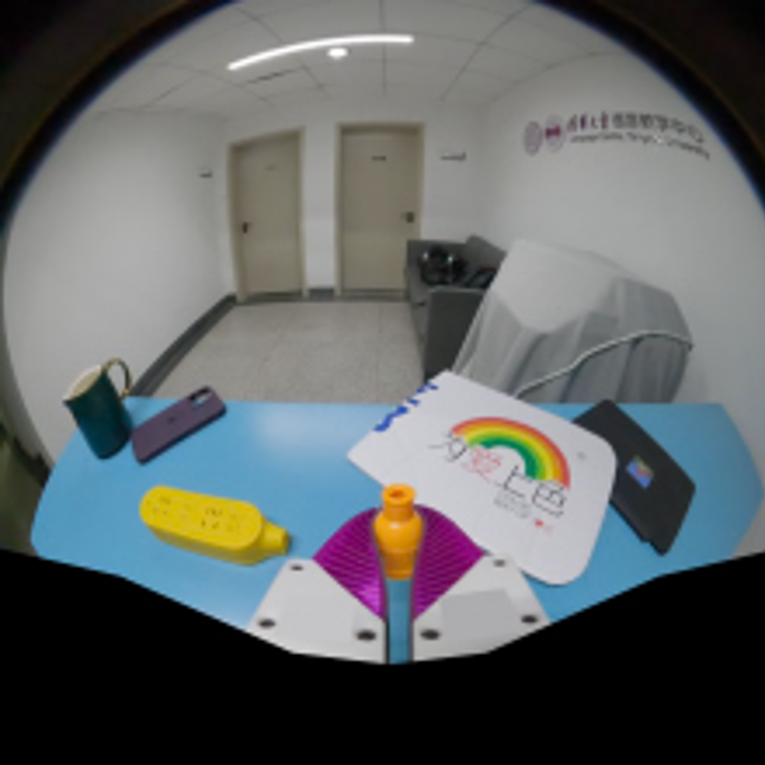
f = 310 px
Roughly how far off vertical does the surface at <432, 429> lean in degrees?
88
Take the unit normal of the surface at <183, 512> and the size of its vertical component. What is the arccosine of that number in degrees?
2
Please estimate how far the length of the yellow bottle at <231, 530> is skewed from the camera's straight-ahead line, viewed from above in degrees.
88
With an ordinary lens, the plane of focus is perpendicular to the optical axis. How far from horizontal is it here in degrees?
54
